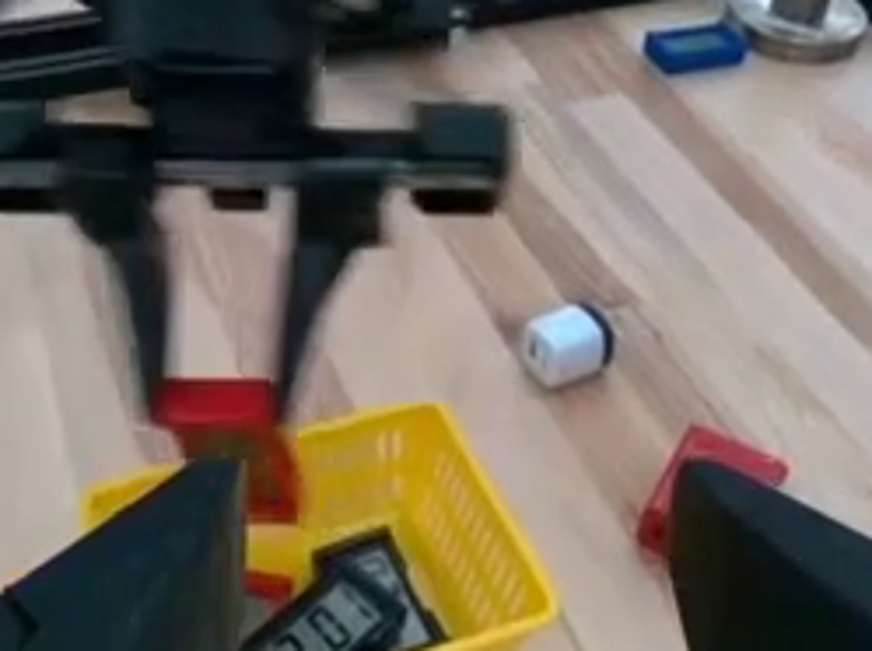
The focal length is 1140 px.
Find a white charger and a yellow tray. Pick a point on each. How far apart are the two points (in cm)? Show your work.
White charger: at (569, 341), depth ≈ 54.5 cm
Yellow tray: at (390, 467), depth ≈ 48.3 cm
Gap in the image plane ≈ 10.2 cm
Depth gap = 54.5 - 48.3 = 6.2 cm
Distance = √(gap in the image plane² + depth gap²) = √(10.2² + 6.2²) = 11.9 cm
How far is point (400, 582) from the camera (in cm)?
44.4
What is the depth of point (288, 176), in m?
0.35
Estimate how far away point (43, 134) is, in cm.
35.0
